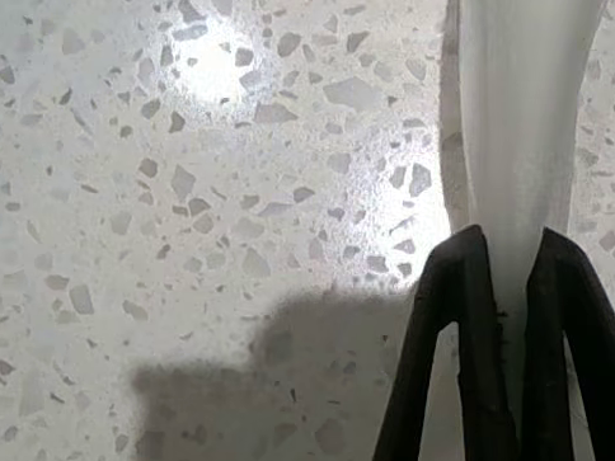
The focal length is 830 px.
<question>How far does the packet at (x=543, y=18) lie from the point of view of this shot?</question>
<answer>123 millimeters</answer>
<question>hey which is further back, pixel (x=578, y=264) or pixel (x=306, y=255)</question>
<answer>pixel (x=306, y=255)</answer>
<question>What is the true 3D distance from pixel (x=203, y=70) to pixel (x=578, y=264)?</question>
<answer>78 millimeters</answer>
<question>How far apart, point to point, are pixel (x=306, y=255) and the packet at (x=543, y=18)?</question>
<answer>57 millimeters</answer>
<question>Estimate depth: pixel (x=203, y=70).</question>
<answer>155 millimeters</answer>
<question>How far away does pixel (x=324, y=234) sit from the point where this was shot?</question>
<answer>149 millimeters</answer>
<question>Guess how far pixel (x=41, y=106) is from the lens.</question>
<answer>157 millimeters</answer>
